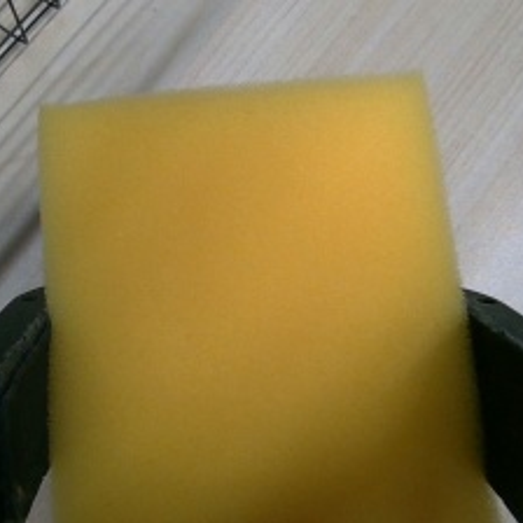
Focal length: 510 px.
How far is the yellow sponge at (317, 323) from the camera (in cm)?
8.5
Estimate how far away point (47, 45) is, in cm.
14.1
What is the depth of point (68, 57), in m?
0.140
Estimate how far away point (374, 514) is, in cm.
7.8
